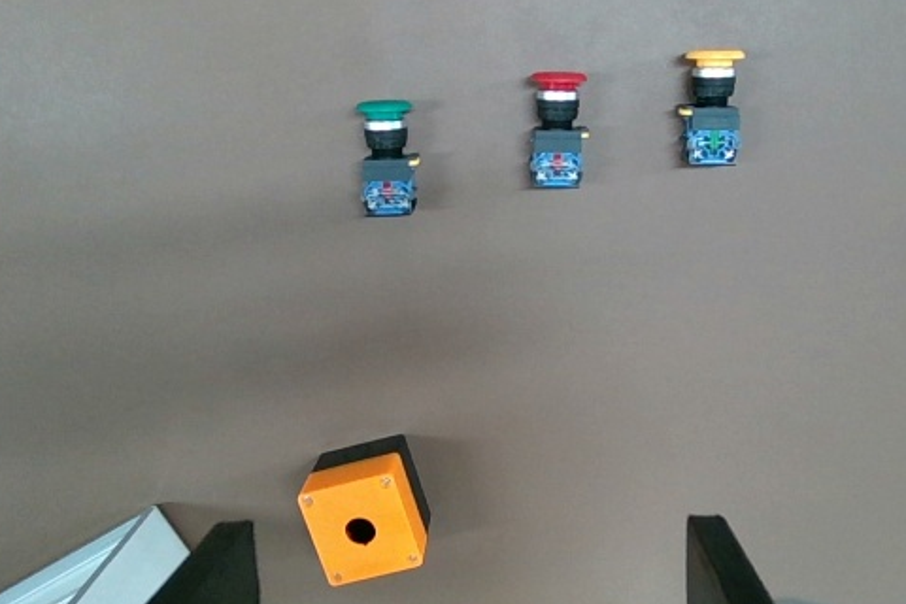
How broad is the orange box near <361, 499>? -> 8.7 cm.
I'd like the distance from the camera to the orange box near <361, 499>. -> 51.7 cm.
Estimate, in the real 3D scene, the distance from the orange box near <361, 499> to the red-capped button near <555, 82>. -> 32.0 cm.
